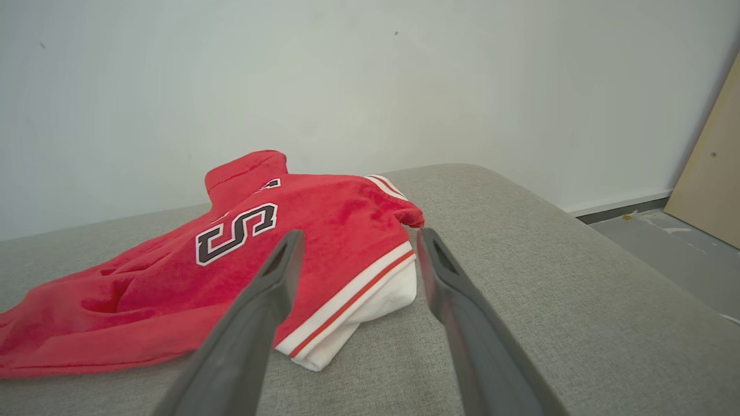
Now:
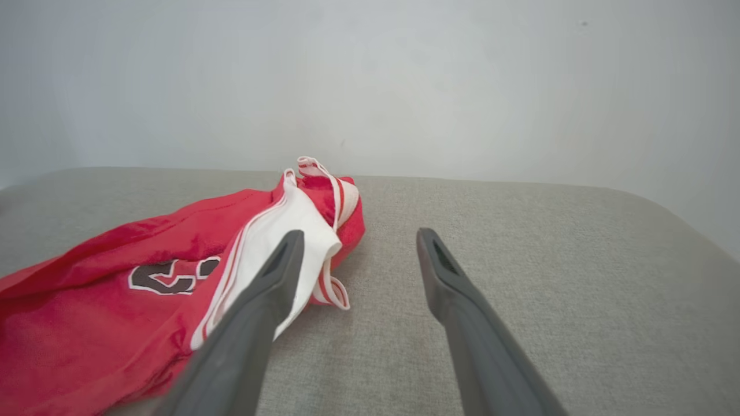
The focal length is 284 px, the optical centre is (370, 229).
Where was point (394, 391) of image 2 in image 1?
hidden
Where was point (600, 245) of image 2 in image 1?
[430, 208]
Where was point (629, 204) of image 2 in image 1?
[458, 172]
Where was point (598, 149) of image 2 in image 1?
[437, 133]
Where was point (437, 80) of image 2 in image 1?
[286, 93]
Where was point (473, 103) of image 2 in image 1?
[324, 110]
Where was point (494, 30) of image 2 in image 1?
[324, 44]
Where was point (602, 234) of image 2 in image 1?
[432, 199]
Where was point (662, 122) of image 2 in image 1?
[478, 103]
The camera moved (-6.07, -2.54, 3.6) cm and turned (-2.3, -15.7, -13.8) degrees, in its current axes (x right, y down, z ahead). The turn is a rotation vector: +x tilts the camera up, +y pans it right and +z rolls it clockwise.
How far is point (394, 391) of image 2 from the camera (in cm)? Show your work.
In image 1: hidden, so can't triangulate
Depth by eye: about 16.6 cm
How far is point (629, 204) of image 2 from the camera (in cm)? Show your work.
In image 1: (458, 172)
Lens distortion: too large to triangulate
Depth by eye: about 36.3 cm
